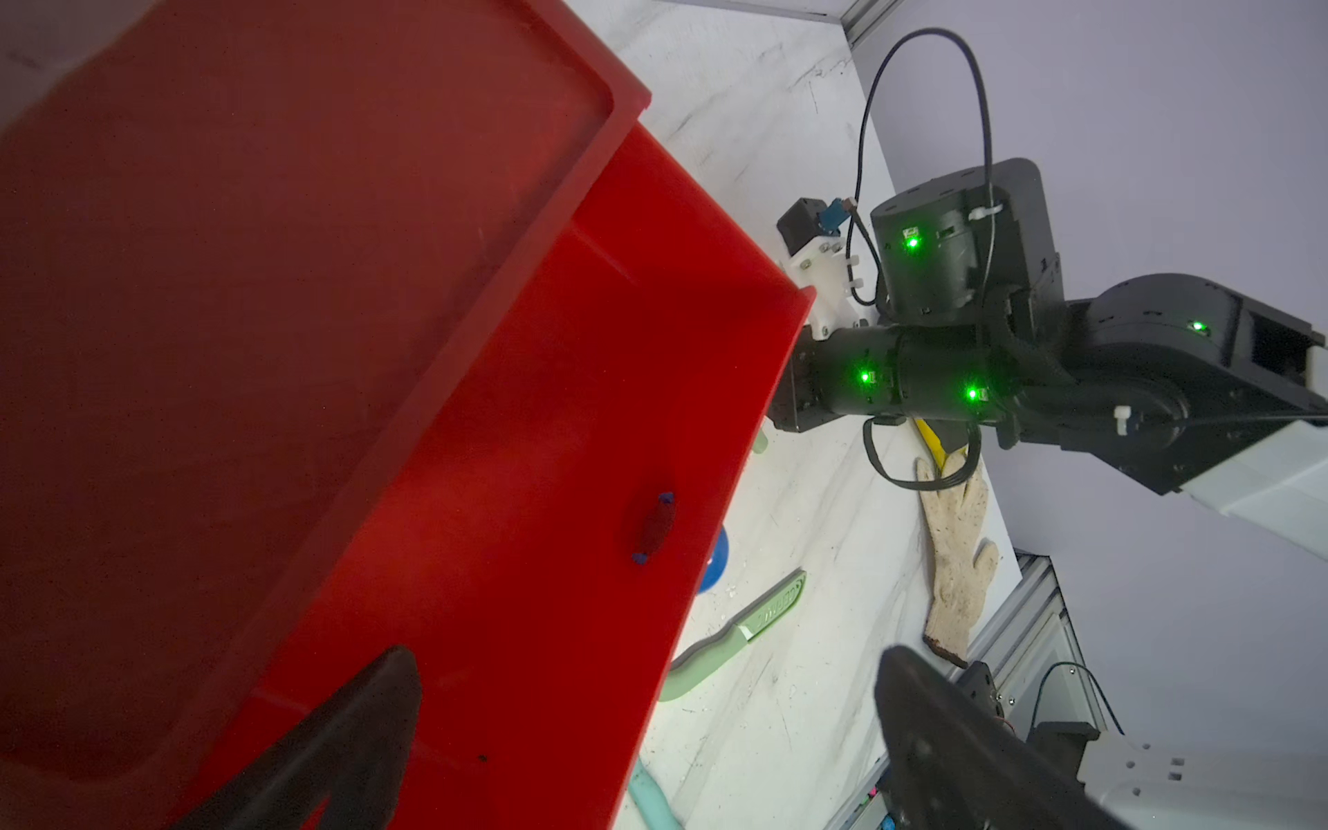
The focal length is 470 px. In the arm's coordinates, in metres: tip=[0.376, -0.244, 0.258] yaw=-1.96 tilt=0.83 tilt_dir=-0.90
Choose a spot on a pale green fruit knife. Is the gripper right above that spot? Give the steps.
Pale green fruit knife: at (707, 655)
Where the gripper would land: (626, 656)
Gap right in the image ≈ 0.173 m
Gap up in the image ≈ -0.063 m
Image right, in the arm's axes = (cos(yaw), sin(yaw)) = (cos(-1.96), sin(-1.96)) = (-0.379, -0.925)
Image up, in the arm's axes = (-sin(yaw), cos(yaw)) = (0.925, -0.379)
Move = gap right · image right + gap up · image up = 0.173 · (-0.379, -0.925) + (-0.063) · (0.925, -0.379) = (-0.124, -0.136) m
New position = tip + move = (0.376, -0.244) + (-0.124, -0.136) = (0.252, -0.380) m
Distance to move = √((-0.124)² + (-0.136)²) = 0.184 m
Lined up (within 0.02 m)? 0.184 ≥ 0.02, so no
